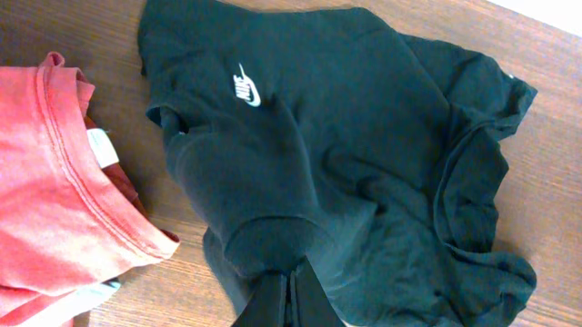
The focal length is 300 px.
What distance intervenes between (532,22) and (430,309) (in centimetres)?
42.8

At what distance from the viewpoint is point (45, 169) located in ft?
0.669

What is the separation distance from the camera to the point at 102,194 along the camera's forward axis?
20.8cm

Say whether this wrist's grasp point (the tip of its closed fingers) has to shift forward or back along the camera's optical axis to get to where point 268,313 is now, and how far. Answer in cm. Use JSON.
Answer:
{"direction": "back", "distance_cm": 3.6}

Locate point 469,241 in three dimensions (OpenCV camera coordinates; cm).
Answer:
(19.6, 8.5, 32.3)

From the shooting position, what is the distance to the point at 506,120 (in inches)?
13.60

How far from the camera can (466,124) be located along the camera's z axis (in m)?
0.337

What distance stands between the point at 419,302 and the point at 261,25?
0.346 m

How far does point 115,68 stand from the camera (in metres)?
0.302

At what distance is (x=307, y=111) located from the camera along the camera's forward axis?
32.5cm

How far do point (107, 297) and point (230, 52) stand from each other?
10.20 inches

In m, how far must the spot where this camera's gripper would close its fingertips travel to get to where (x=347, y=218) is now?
0.203

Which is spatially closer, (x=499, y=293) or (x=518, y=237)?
(x=499, y=293)

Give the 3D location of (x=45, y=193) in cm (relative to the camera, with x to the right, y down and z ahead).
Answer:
(-16.7, 2.0, 19.8)

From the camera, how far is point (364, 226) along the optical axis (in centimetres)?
30.4

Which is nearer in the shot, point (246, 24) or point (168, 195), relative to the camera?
point (168, 195)

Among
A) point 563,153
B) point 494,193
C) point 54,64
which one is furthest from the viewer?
point 563,153

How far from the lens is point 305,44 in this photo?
13.41 inches

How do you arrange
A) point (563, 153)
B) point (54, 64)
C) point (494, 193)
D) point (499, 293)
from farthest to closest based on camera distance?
1. point (563, 153)
2. point (494, 193)
3. point (499, 293)
4. point (54, 64)

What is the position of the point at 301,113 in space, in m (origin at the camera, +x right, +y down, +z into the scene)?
(0.010, -0.055, 0.322)

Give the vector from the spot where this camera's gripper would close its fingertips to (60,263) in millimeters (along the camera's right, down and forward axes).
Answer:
(-152, 32, 98)

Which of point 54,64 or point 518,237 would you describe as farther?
point 518,237

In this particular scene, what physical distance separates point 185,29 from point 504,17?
433 millimetres

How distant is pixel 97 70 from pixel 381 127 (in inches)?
12.19

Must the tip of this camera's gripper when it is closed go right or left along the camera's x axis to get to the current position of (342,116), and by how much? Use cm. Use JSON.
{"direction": "right", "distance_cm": 5.8}

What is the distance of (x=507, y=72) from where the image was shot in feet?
1.308

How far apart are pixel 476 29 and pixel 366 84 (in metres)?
0.194
